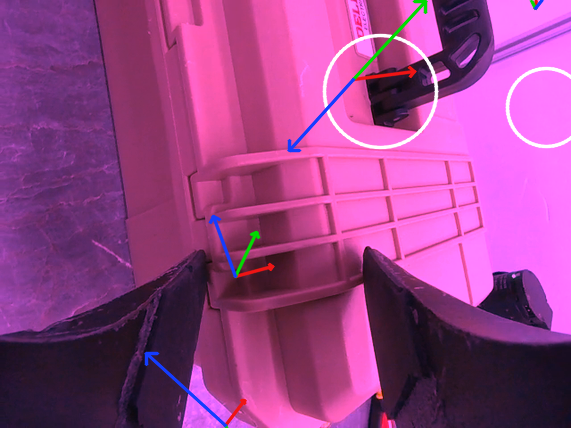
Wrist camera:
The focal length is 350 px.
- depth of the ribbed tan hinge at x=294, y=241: 13.8 cm
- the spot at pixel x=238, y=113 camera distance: 15.3 cm
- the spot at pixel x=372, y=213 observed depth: 16.2 cm
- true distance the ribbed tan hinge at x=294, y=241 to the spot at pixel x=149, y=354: 6.8 cm
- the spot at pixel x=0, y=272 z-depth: 23.5 cm
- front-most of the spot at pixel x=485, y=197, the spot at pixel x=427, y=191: the spot at pixel x=427, y=191
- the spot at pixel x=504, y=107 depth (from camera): 77.8 cm
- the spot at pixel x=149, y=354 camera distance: 8.7 cm
